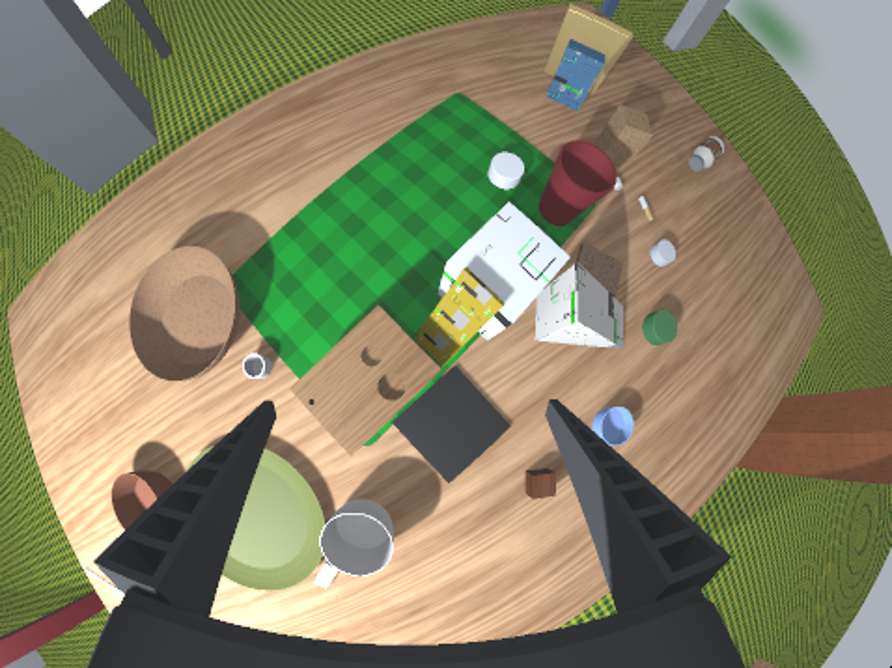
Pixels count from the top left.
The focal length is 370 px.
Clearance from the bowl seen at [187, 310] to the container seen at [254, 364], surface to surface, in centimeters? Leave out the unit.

2.3

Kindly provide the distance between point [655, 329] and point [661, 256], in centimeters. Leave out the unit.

11.7

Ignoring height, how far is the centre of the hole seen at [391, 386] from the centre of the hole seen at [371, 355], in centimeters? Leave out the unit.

3.7

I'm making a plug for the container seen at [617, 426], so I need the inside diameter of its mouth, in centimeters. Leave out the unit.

4.9

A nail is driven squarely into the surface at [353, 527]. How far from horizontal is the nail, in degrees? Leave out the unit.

90

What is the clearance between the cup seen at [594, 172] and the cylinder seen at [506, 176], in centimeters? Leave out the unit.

3.6

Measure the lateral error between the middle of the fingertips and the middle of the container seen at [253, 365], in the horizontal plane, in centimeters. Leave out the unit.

19.4

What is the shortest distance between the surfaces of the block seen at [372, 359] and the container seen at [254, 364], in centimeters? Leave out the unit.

5.5

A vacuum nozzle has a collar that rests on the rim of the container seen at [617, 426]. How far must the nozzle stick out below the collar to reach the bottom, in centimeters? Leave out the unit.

2.0

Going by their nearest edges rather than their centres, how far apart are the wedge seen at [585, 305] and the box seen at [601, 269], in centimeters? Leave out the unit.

1.0

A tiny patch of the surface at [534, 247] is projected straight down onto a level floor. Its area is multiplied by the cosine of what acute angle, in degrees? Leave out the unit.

0

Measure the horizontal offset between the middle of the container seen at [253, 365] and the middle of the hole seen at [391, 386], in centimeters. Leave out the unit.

17.3

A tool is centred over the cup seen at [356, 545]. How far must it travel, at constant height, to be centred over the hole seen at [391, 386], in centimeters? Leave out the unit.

18.0

